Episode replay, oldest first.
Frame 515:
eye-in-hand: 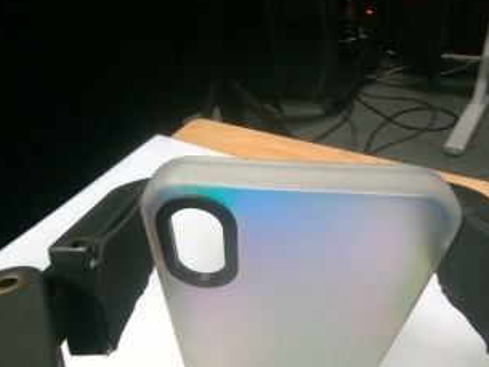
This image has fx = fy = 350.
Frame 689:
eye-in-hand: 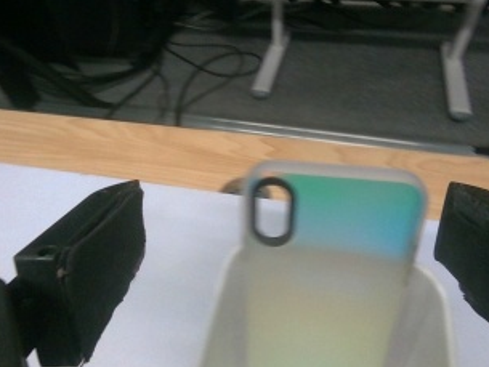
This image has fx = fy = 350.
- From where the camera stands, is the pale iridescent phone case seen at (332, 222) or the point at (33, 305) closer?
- the point at (33, 305)
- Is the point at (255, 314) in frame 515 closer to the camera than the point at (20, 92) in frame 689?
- yes
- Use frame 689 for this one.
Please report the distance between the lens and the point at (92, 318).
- 0.2 feet
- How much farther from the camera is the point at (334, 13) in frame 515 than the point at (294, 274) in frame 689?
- 4.0 feet
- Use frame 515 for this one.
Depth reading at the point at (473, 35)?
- 5.6 feet
